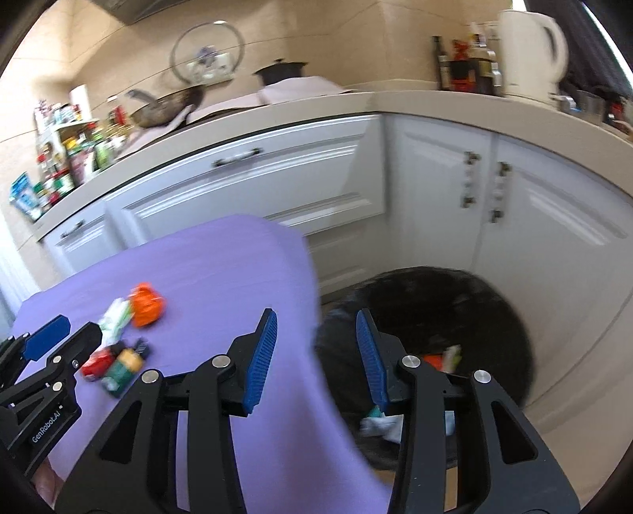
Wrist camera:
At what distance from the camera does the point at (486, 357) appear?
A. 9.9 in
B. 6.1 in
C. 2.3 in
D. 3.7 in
A
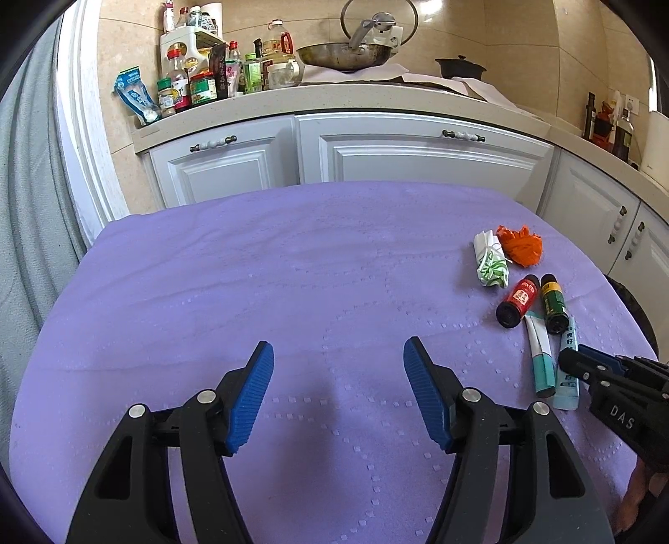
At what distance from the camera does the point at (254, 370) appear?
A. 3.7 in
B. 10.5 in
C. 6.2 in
A
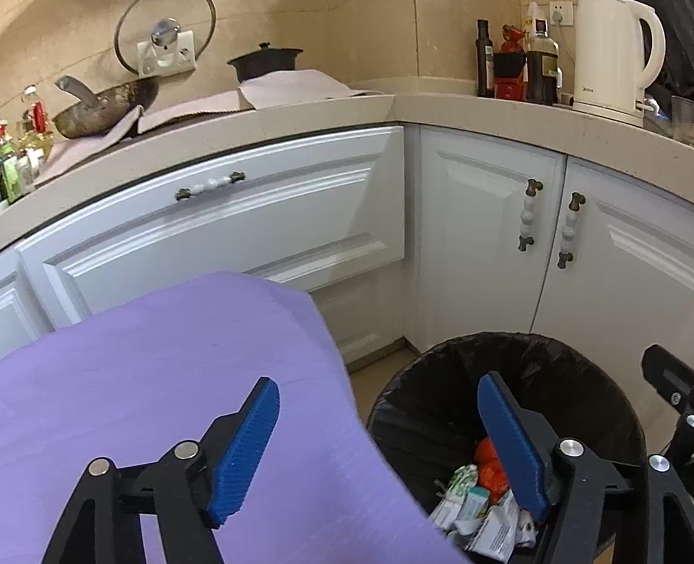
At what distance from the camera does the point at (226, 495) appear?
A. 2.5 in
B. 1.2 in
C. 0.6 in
A
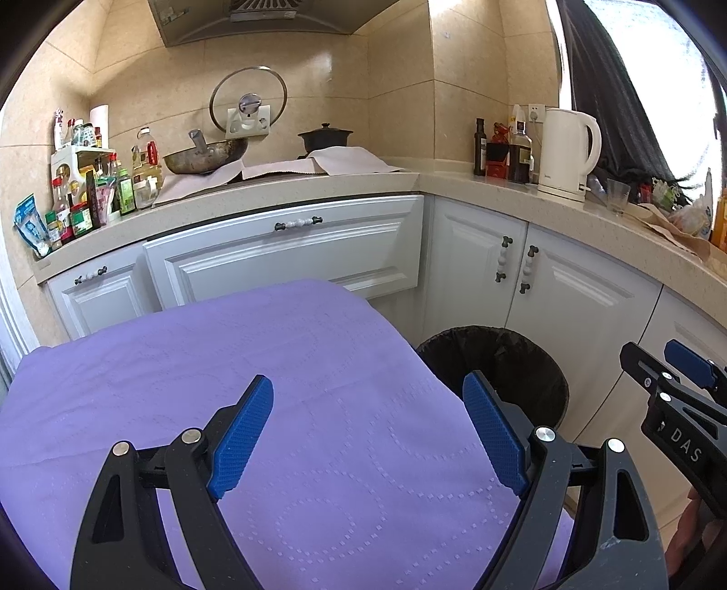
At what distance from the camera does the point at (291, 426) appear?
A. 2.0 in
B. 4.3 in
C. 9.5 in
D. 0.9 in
C
